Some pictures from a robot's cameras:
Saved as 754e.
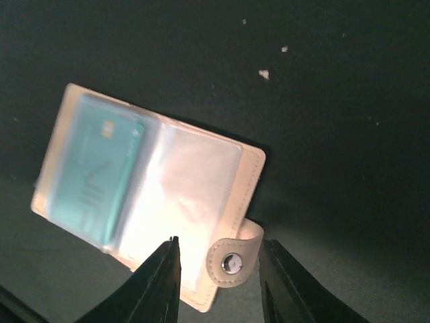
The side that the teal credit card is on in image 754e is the left.
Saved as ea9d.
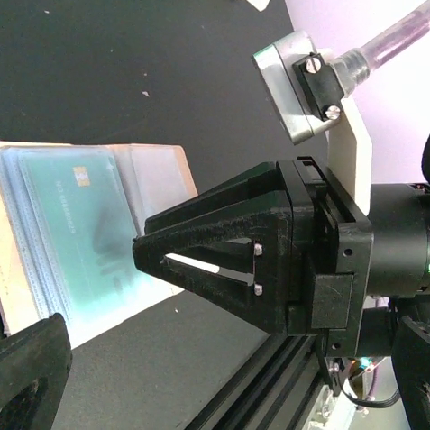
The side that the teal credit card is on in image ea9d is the left.
